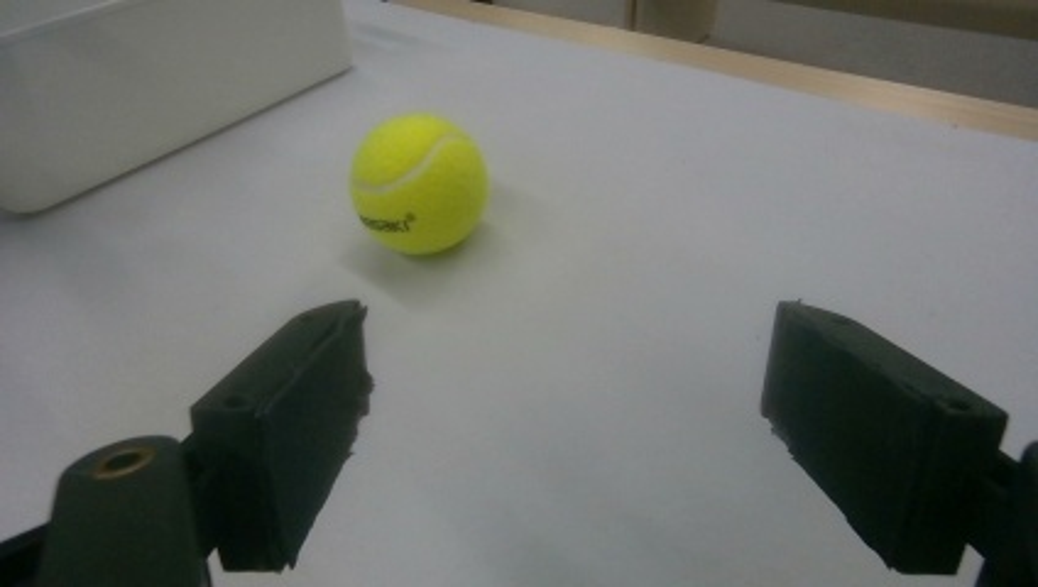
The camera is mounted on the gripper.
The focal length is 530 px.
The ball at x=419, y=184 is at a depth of 9 in.
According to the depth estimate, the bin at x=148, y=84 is 13 in from the camera.
